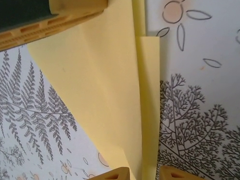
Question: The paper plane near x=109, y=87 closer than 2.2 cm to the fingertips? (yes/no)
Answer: No.

